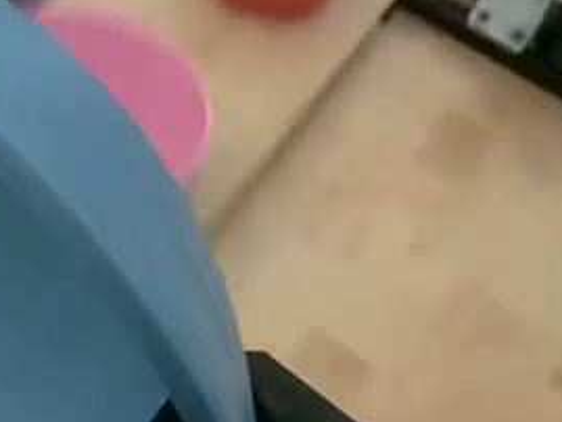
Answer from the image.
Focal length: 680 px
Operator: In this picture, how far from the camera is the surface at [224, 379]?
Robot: 2.9 in.
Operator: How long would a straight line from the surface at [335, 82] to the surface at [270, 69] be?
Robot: 3.4 in.
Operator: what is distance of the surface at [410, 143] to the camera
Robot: 21.6 in.
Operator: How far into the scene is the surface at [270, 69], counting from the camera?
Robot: 19.2 in.
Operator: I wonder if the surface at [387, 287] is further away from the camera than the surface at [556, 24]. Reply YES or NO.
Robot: NO.
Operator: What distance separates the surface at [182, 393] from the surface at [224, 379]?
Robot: 0.4 in.
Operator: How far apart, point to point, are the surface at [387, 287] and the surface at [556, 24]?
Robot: 9.8 in.
